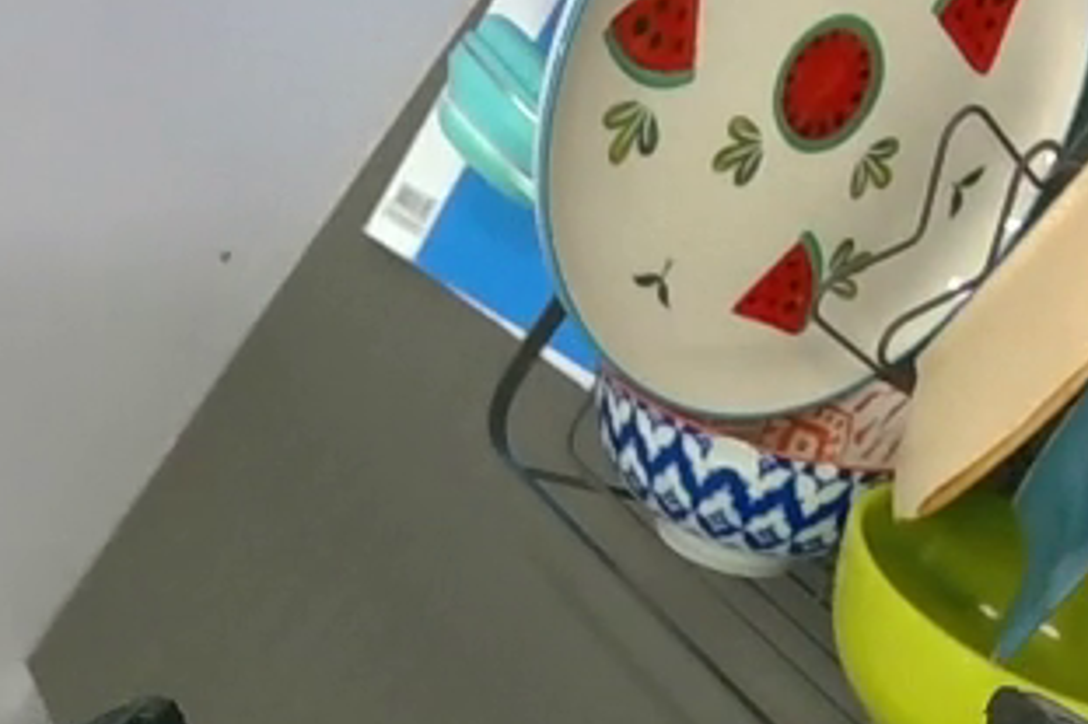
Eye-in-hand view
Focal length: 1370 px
The small patterned bowl at [729, 484] is the goal: which vertical direction on screen gets the watermelon plate at [816, 57] there?
down
Would the gripper, opening to 0.019m, be wide enough for the watermelon plate at [816, 57]?
no
Which way should someone move the small patterned bowl at [729, 484] so it appears centred left-to-right in the photo, with the camera unchanged?
left
